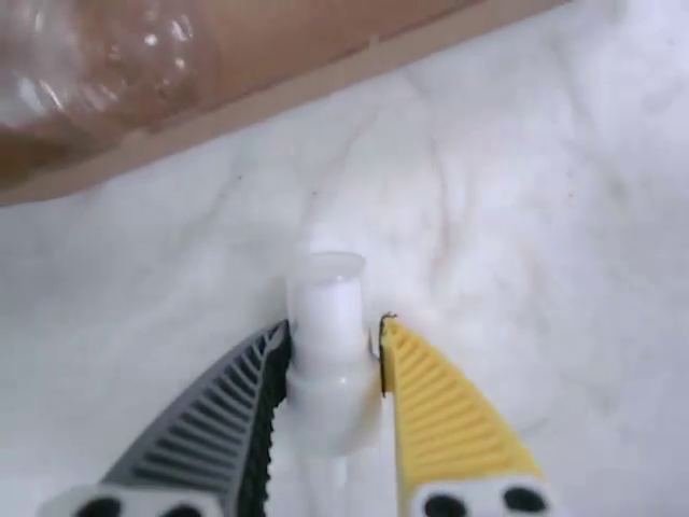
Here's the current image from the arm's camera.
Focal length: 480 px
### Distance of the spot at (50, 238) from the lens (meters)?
0.133 meters.

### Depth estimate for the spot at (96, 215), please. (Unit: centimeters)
13.4 centimeters.

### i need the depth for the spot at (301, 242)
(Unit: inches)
5.5 inches.

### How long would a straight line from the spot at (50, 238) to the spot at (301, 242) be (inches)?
2.7 inches.

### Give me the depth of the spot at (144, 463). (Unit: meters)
0.082 meters.

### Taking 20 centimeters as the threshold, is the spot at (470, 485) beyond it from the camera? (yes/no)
No.

